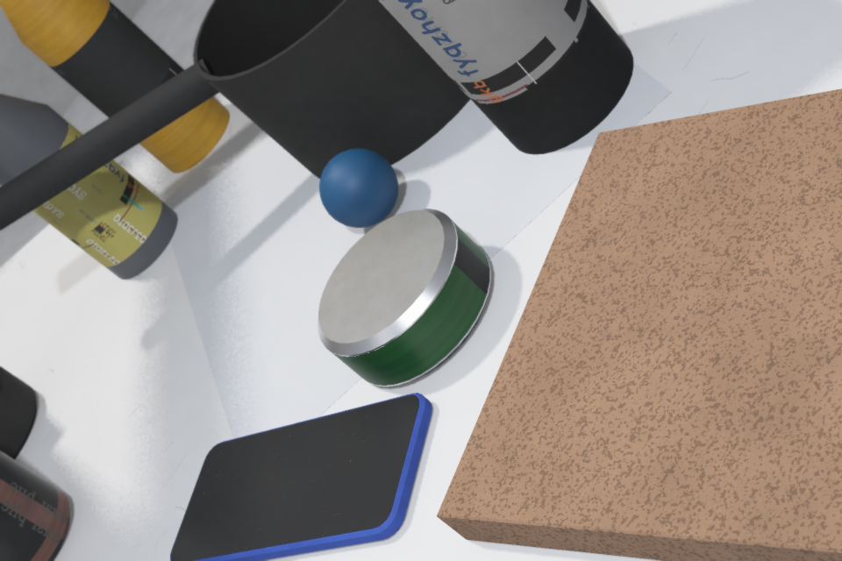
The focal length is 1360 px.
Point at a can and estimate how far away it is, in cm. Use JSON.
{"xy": [404, 297], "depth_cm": 61.7}
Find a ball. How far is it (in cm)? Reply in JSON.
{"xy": [359, 188], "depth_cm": 71.3}
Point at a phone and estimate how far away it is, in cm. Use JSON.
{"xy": [307, 485], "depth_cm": 62.6}
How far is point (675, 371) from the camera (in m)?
0.499
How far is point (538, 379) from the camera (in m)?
0.546
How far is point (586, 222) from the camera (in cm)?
58.7
